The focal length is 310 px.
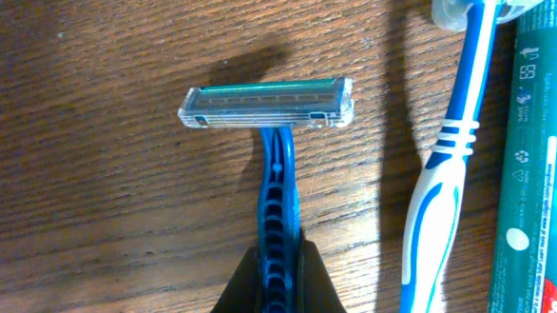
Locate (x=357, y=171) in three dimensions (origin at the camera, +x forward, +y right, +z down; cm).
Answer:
(9.5, 2.4, 0.5)

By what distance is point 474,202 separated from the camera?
9.9 cm

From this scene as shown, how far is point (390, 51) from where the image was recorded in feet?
0.294

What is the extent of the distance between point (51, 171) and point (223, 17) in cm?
7.0

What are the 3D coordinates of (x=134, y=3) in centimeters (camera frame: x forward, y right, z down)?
(8.5, -4.1, -4.4)

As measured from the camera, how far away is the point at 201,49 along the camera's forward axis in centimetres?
8.8

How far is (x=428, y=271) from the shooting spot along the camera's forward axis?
0.089 meters

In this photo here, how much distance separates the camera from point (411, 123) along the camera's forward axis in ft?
0.307

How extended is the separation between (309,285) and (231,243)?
37 mm

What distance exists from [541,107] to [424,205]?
38 millimetres

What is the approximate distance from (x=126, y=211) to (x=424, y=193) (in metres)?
0.088

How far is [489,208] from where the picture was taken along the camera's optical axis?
99 mm

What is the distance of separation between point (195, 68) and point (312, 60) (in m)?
0.034

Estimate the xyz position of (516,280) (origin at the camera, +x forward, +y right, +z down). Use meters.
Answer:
(0.088, 0.066, 0.034)

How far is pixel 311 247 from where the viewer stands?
0.087m

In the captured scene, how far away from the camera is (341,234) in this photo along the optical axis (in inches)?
3.90

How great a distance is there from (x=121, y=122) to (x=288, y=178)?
0.053 m

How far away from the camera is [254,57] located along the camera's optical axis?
0.289 ft
